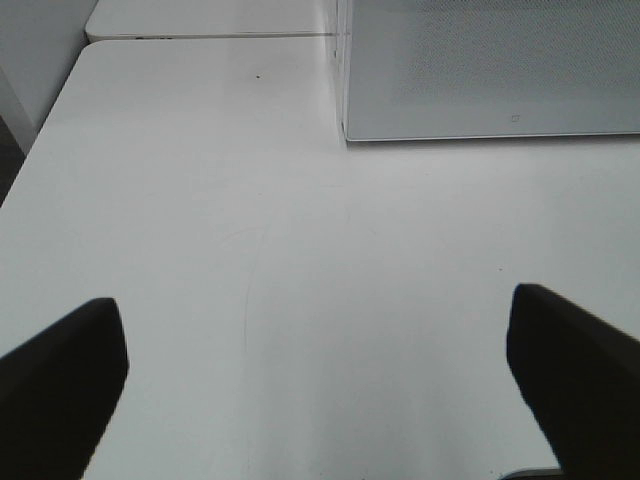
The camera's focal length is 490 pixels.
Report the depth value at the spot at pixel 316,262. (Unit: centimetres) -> 43.1 centimetres
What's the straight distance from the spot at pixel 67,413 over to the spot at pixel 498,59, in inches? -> 17.9 inches
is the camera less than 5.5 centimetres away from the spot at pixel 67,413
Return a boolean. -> false
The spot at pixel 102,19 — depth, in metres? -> 0.725 metres
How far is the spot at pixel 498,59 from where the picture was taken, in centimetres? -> 45.4 centimetres
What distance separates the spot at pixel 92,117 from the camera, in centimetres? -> 57.4 centimetres
